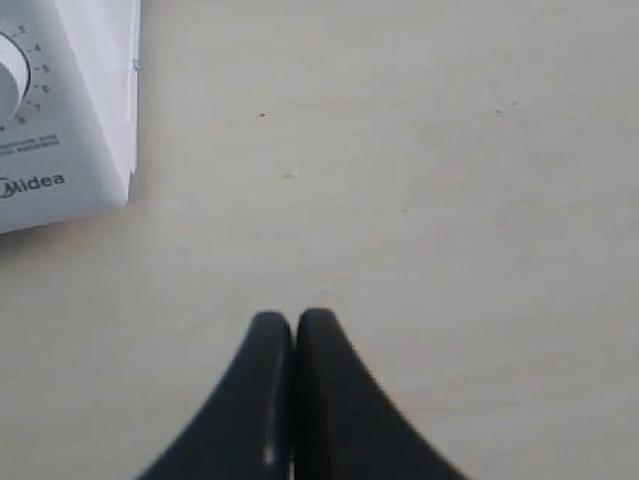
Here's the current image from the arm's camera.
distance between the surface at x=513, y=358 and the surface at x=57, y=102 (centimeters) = 22.9
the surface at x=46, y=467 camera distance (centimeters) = 30.9
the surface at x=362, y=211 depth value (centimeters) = 39.3
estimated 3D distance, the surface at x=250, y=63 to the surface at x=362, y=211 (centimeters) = 18.4
